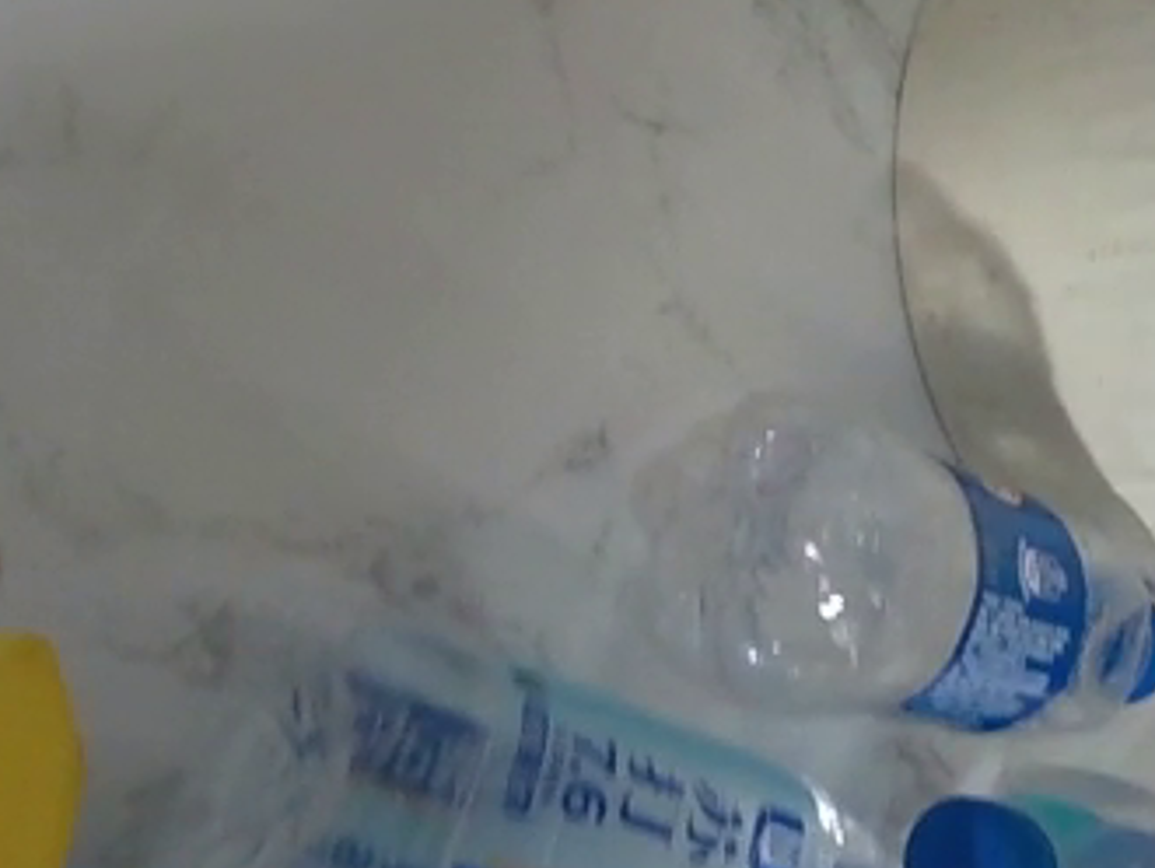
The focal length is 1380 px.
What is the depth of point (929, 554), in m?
0.259
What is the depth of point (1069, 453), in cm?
31.8
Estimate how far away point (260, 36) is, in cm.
24.2
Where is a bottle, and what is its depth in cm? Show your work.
Location: (834, 572)
Opposite edges: (866, 707), (937, 458)
Apparent size = √((937 - 866)² + (707 - 458)²) = 259 px
Real size ≈ 5.0 cm
Distance = focal length × real size / apparent size = 1380 × 5.0 / 259 = 26.6 cm
